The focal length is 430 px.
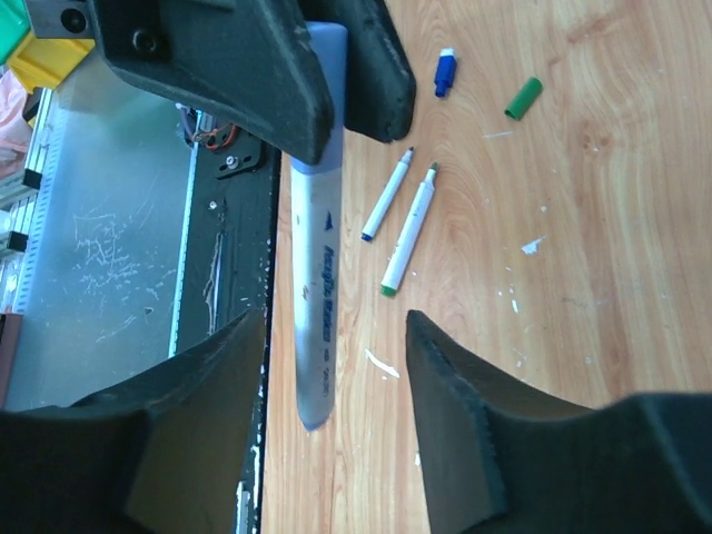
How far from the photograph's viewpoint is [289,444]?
1.158 ft

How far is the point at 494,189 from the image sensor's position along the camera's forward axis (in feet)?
1.048

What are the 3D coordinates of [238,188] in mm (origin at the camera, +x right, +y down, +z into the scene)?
(-121, -80, 460)

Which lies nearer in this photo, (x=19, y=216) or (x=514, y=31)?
(x=514, y=31)

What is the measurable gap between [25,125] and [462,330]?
103.4 centimetres

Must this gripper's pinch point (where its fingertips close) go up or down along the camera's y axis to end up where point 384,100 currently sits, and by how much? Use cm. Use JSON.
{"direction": "up", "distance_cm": 5.3}

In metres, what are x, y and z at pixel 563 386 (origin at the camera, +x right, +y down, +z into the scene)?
(0.130, 0.076, 0.265)

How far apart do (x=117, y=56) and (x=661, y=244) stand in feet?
0.953

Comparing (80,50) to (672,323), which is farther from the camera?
(80,50)

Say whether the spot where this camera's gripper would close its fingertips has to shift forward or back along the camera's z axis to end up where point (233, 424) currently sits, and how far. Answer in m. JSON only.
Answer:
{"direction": "back", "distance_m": 0.035}

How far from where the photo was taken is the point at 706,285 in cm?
24.2

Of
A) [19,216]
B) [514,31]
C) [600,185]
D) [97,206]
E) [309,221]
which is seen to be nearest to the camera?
[309,221]

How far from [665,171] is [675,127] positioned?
3.0cm

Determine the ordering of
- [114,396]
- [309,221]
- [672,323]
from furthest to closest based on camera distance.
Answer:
[672,323]
[309,221]
[114,396]

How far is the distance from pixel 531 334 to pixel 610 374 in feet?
0.162

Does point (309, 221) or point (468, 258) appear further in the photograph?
point (468, 258)

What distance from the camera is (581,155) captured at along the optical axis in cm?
29.4

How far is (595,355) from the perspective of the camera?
0.261 m

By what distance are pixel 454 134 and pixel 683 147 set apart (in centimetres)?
15.2

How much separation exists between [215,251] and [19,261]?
449 millimetres

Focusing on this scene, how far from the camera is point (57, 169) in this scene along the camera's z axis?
0.697 m

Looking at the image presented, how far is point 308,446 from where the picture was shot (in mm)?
344

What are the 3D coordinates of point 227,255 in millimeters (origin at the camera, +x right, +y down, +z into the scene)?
(-128, -9, 443)

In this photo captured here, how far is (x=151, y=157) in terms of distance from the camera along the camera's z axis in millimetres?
563

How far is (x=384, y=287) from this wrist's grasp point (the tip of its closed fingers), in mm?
186

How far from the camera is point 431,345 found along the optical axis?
0.110 m

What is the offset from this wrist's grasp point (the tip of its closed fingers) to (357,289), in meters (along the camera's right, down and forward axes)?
(0.010, 0.002, 0.209)
